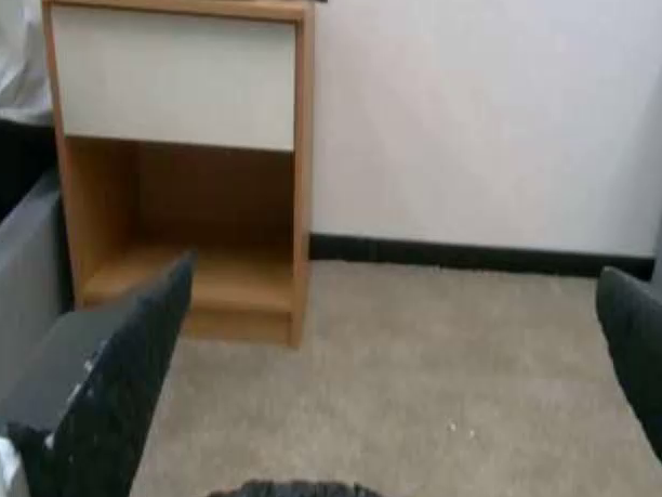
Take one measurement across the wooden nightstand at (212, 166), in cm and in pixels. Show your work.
Real size ≈ 40.4 cm
Edges: (60, 163), (309, 169)
Size in the image = √((309 − 60)² + (169 − 163)²) = 249 px
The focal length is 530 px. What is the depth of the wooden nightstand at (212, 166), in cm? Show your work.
Depth = focal length × real size ÷ size in the image = 530 × 40.4 ÷ 249 = 86.0 cm
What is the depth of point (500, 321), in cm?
109.8
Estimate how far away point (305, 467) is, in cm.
74.9
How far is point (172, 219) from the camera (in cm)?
120.5
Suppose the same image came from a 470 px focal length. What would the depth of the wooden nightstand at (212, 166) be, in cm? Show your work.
Depth = focal length × real size ÷ size in the image = 470 × 40.4 ÷ 249 = 76.3 cm
